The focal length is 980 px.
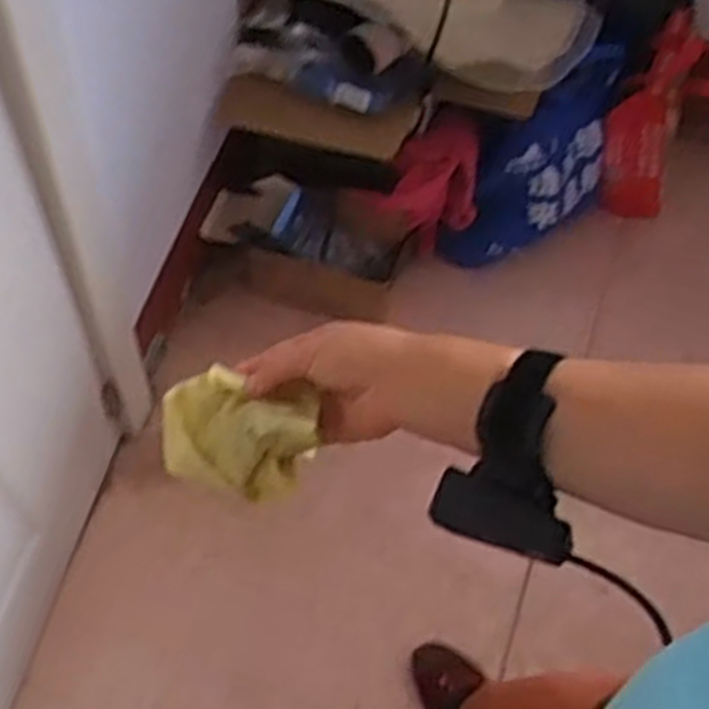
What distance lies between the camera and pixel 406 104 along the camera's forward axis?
1.309 meters

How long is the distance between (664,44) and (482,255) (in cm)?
37.8

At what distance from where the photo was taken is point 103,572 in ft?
4.555

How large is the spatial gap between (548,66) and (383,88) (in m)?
0.205

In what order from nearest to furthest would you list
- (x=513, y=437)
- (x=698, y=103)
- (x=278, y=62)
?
(x=513, y=437)
(x=278, y=62)
(x=698, y=103)

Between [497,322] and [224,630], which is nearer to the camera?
[224,630]

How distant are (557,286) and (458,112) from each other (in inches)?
17.99

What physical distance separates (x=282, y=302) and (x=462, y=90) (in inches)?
17.54

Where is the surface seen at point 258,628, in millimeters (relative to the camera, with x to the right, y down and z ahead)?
(-141, 389, 1404)

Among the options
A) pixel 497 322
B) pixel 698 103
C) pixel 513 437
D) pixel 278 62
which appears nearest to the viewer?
pixel 513 437

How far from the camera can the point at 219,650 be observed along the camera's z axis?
4.554 ft

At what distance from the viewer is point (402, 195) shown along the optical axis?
1.458 m

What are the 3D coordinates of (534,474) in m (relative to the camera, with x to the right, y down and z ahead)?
(0.088, 0.061, 0.527)

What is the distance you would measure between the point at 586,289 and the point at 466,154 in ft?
1.378

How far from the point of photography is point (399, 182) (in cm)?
144.8

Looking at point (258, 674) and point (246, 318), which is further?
point (246, 318)

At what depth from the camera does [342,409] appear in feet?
1.962

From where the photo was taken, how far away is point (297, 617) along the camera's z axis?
1.411 metres

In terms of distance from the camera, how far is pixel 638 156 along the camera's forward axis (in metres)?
1.541

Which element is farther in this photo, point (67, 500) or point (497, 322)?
point (497, 322)

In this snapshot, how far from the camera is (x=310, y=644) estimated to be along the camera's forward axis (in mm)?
1397

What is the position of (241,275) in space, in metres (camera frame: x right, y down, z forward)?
(-0.182, -0.125, 1.537)

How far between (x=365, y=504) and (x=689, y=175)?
2.338 ft
